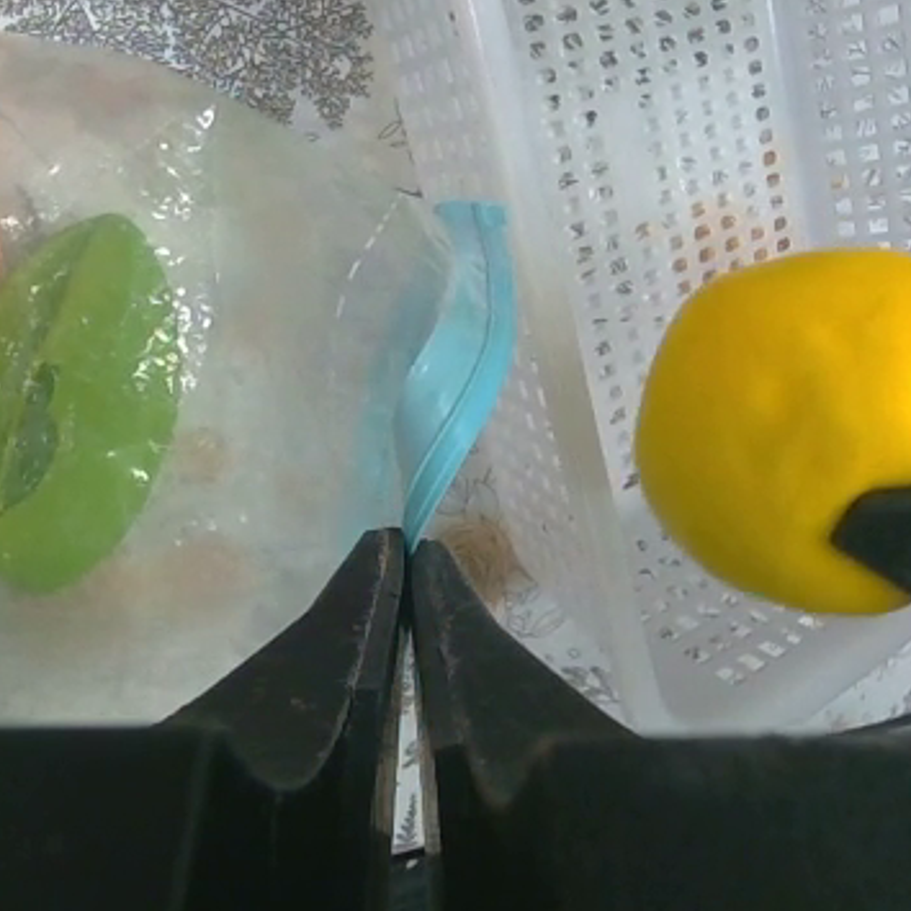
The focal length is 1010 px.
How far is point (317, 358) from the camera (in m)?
0.329
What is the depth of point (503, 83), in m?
0.236
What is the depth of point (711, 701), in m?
0.319
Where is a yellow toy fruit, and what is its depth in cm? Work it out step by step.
Position in the image: (822, 377)
Opposite edges: (763, 596), (878, 249)
Size in the image = sqrt((878 - 763)**2 + (596 - 249)**2) = 366 px
Actual size ~ 7.3 cm
Distance from the camera = focal length * actual size / size in the image = 1010 * 7.3 / 366 = 20.1 cm
